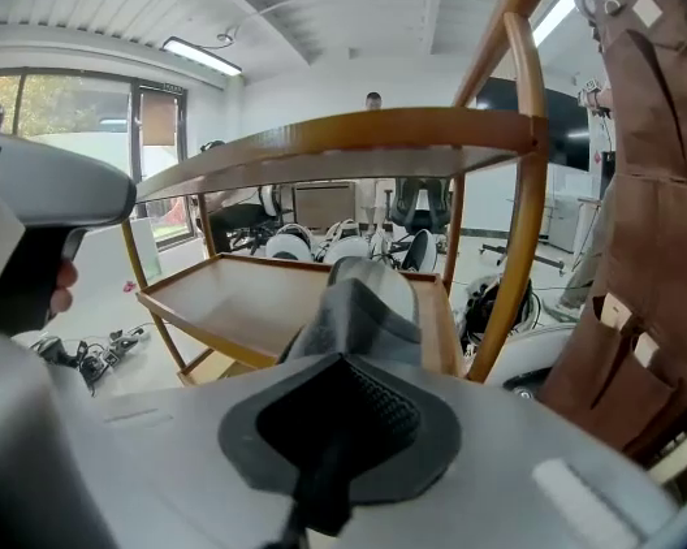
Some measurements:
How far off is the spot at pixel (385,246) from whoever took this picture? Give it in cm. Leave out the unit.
103.3
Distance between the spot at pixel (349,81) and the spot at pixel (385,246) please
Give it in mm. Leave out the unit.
2752
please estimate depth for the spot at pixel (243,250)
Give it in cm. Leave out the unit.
205.8
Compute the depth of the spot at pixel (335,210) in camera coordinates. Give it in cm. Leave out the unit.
251.1
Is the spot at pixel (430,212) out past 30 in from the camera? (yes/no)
Yes.
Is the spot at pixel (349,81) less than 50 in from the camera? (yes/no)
No.
